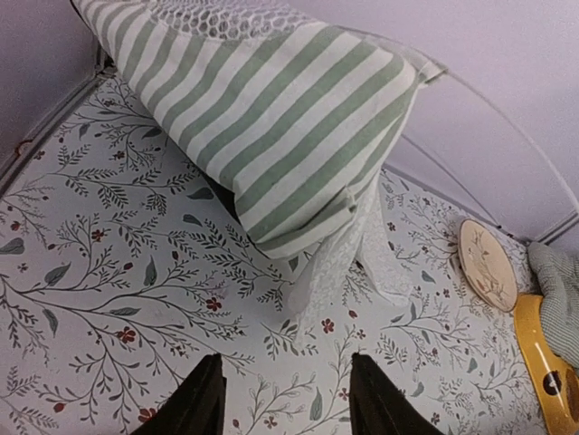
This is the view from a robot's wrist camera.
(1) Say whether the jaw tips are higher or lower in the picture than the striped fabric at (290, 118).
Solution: The jaw tips are lower in the picture.
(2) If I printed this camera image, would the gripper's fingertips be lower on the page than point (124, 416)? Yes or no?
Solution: No.
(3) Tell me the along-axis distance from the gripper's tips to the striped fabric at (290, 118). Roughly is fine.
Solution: Estimated 4 inches.
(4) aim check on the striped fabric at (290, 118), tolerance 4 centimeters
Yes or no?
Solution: no
